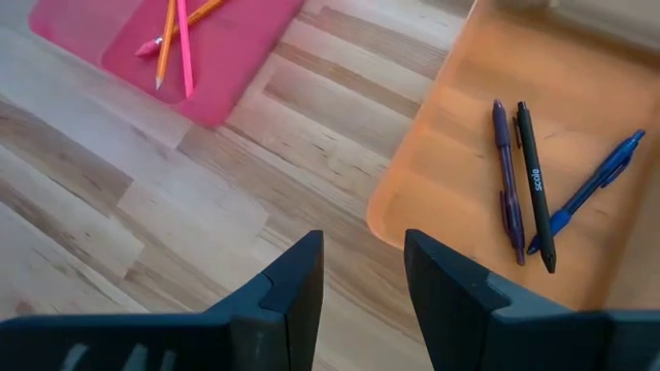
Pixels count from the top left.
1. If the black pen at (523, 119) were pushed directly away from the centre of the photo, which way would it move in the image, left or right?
right
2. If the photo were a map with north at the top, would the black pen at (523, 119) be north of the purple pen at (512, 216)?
yes
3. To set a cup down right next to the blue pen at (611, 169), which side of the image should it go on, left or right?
right
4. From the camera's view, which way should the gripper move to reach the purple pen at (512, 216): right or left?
right
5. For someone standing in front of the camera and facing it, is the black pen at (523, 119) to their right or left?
left
